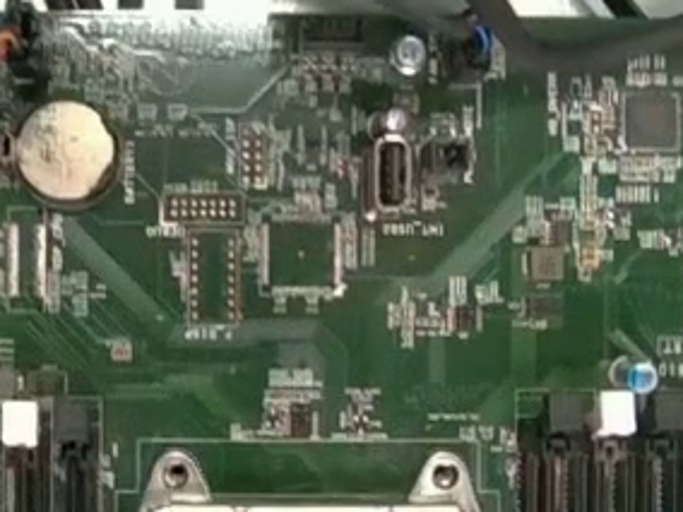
### Would the spot at pixel (x=438, y=378) be more than 50 cm from the camera in this shot? True or false?
False

### In this picture, how far from the camera is the spot at pixel (x=496, y=496)? Tell me briefly.
About 20.5 cm.

### Depth estimate for the spot at pixel (x=667, y=94), please. Tell me briefly.
Depth: 21.6 cm.

### Distance of the spot at pixel (x=438, y=378) relative to the spot at pixel (x=68, y=441)? Tell me briefly.
My estimate is 7.9 cm.

### How far does the spot at pixel (x=645, y=258) lie from the point of view of this shot? Tell me briefly.
Estimated at 21.3 cm.

### Estimate depth: the spot at pixel (x=1, y=66). Tell me briefly.
The depth is 19.6 cm.

